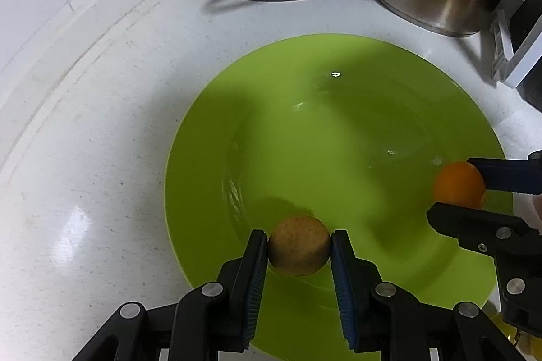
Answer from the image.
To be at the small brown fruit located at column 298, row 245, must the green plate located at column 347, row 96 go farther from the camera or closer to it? closer
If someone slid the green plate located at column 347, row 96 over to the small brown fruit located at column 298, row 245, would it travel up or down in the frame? down
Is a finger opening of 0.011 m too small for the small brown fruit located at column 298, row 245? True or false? true
